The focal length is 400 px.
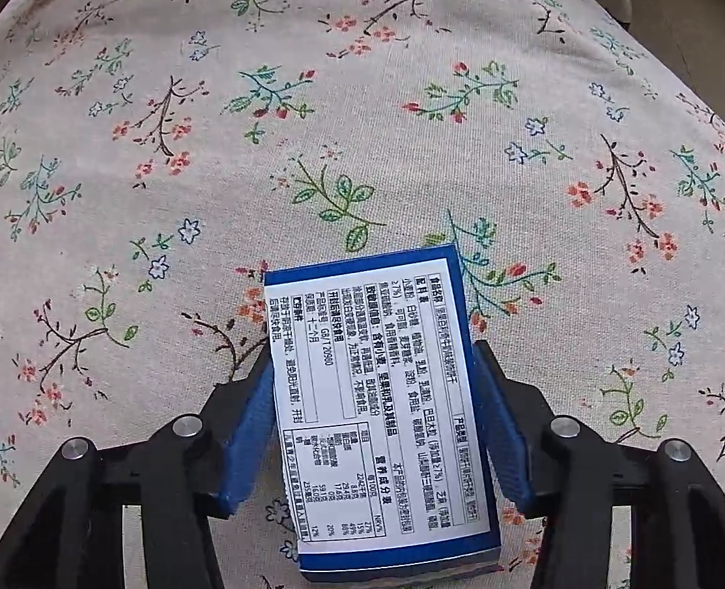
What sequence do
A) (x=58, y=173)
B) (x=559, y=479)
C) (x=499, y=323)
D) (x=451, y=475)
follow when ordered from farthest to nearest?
(x=58, y=173), (x=499, y=323), (x=451, y=475), (x=559, y=479)

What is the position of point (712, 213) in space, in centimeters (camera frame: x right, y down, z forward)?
(16.1, -3.2, 13.0)

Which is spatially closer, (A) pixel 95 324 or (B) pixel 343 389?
(B) pixel 343 389

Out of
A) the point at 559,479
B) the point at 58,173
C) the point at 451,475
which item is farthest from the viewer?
the point at 58,173

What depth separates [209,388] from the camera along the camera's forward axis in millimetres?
128

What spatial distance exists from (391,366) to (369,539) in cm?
4.9

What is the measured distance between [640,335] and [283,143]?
155 millimetres

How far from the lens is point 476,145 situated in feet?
0.465

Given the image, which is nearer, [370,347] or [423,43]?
[370,347]

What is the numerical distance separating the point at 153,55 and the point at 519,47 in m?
0.186

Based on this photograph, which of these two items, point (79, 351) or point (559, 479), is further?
point (79, 351)

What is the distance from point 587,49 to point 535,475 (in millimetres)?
189

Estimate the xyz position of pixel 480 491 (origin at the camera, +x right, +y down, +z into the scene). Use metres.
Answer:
(0.031, 0.054, 0.096)

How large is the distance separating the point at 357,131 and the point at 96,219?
0.117 m

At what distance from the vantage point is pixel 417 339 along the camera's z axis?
10.9cm

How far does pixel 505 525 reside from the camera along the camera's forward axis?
11.4 cm

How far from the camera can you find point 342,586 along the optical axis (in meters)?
0.104

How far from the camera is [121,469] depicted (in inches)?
2.79

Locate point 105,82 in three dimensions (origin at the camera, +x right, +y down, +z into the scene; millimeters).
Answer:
(-140, -108, 160)

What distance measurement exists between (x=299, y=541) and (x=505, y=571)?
0.243ft

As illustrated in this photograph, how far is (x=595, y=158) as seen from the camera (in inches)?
5.47

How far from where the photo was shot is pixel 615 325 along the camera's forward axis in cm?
12.5

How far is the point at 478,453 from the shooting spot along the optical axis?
0.325 feet
